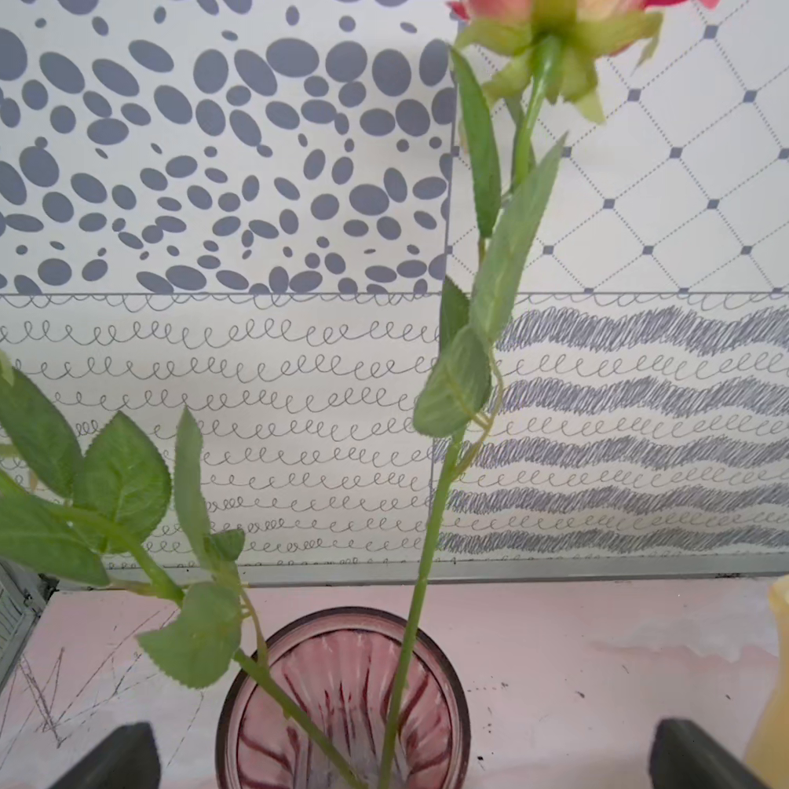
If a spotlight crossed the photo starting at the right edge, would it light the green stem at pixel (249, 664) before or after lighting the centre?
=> after
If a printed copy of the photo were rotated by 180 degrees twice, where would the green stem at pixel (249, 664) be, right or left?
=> left
